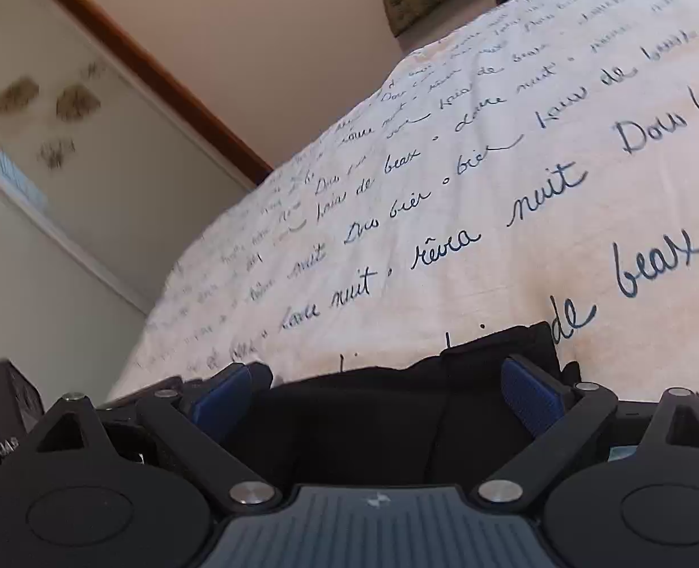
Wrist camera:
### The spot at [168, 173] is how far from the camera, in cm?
Roughly 136.2cm.

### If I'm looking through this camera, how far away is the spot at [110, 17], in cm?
Roughly 126.7cm.

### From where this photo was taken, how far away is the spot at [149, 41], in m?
Roughly 1.330m.

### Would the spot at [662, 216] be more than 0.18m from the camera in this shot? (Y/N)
N.

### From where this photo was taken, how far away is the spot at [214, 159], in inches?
Roughly 61.3in.

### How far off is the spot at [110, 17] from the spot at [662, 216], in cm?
Roughly 191.3cm.

